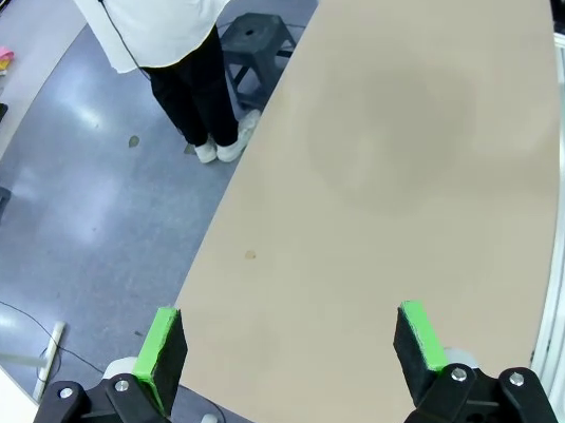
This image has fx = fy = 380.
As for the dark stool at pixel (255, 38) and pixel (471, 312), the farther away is the dark stool at pixel (255, 38).
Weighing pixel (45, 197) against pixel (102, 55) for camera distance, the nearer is pixel (45, 197).
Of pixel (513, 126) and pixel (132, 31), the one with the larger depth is pixel (132, 31).
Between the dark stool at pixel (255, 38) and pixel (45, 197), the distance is 1.7 meters.
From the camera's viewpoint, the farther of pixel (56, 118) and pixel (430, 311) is pixel (56, 118).
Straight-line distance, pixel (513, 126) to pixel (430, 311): 0.4 meters.
